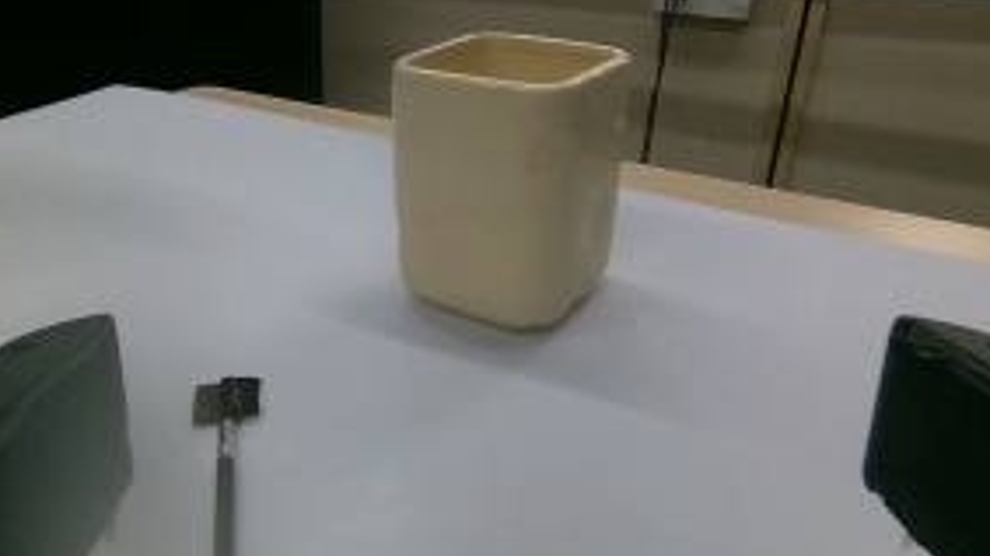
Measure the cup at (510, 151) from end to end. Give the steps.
Physical span ≈ 13.7 cm
Endpoints: (510, 36), (510, 326)
Apparent span = 326 − 36 = 290 px
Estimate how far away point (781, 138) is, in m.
1.44
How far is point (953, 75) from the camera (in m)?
1.26
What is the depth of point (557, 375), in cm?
30.8
